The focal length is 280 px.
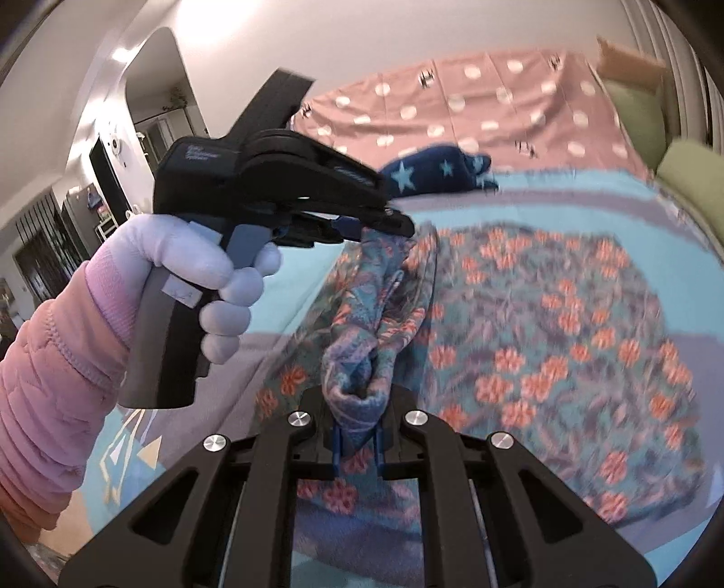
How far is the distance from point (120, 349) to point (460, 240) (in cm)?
32.7

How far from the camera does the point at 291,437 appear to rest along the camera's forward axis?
0.238 feet

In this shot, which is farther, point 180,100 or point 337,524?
point 180,100

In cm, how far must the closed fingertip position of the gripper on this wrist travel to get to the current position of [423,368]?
6.6

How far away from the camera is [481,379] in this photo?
15.8cm

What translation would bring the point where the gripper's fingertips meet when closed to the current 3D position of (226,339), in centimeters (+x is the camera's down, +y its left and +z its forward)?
(-1.4, 6.8, 0.1)

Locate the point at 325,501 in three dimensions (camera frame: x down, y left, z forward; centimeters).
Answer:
(11.4, 1.8, 12.2)

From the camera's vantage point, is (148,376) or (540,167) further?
(540,167)

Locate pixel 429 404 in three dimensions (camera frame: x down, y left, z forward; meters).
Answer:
(0.065, -0.042, 0.154)

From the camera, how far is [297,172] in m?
0.114

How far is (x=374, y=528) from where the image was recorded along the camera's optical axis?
0.105 metres

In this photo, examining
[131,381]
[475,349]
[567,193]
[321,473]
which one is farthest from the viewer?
[567,193]

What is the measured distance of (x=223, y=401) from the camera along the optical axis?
20.9 cm

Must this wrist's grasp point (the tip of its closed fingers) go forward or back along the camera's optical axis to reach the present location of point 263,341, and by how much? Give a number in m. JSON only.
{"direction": "forward", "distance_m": 0.135}

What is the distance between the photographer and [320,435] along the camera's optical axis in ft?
0.259

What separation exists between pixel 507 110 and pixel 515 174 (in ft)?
1.304

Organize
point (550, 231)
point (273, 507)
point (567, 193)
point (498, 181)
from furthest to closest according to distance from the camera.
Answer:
point (498, 181)
point (567, 193)
point (550, 231)
point (273, 507)

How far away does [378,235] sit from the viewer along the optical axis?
168 mm

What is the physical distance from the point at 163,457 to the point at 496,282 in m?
0.348

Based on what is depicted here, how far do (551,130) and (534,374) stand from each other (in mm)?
990

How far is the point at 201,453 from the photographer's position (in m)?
0.060

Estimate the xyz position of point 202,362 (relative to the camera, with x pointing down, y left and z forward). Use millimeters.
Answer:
(35, 81, 126)

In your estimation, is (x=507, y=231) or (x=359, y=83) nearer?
(x=507, y=231)

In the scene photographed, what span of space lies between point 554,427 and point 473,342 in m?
0.088

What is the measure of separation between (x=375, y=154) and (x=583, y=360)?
3.111ft

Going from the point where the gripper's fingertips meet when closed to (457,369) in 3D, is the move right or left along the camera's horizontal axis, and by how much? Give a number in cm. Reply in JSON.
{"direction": "right", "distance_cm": 6.3}

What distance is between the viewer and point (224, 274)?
120mm
